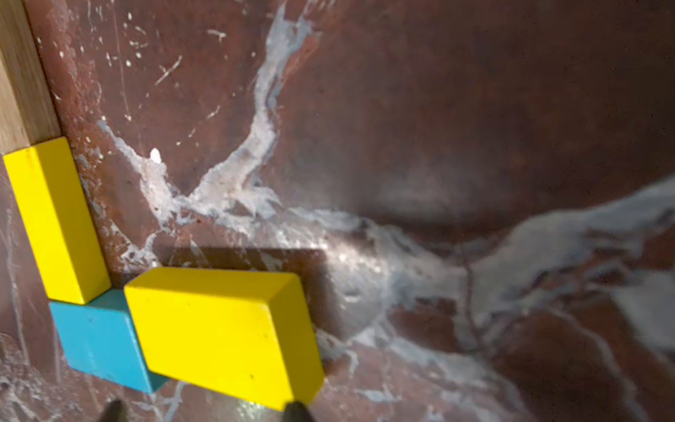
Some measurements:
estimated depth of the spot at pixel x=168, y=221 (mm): 143
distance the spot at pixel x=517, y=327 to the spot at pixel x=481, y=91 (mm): 44
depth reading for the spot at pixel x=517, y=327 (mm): 105
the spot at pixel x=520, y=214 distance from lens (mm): 97
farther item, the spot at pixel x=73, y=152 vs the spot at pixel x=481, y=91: spot at pixel x=73, y=152
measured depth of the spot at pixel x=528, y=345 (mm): 105
